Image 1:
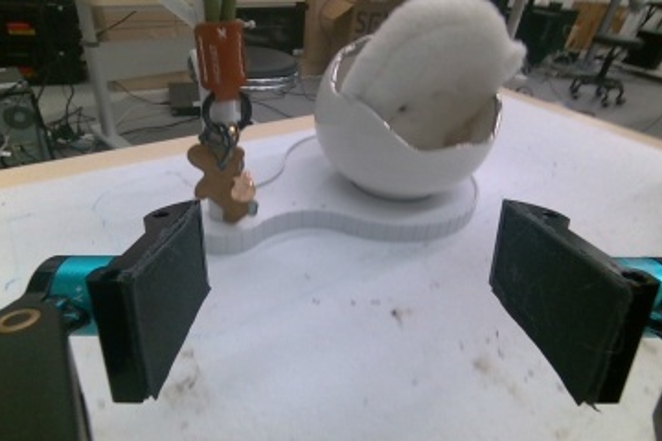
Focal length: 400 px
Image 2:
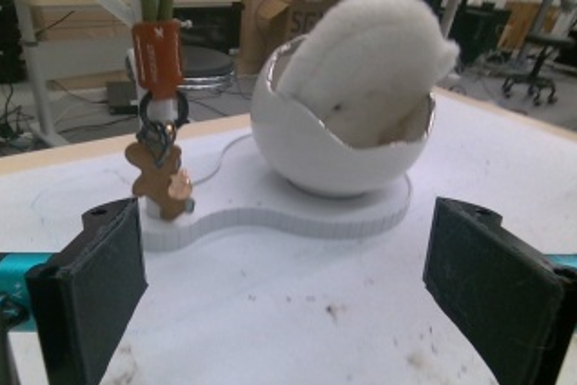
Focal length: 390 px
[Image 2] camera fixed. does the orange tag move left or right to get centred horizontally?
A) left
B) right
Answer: B
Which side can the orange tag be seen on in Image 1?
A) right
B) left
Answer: B
